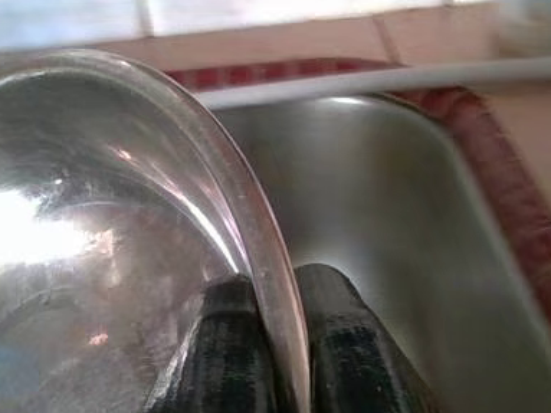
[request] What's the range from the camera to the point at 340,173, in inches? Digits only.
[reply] 12.5
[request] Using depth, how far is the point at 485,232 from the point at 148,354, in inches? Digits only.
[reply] 5.9
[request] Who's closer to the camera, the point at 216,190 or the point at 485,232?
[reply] point at 216,190
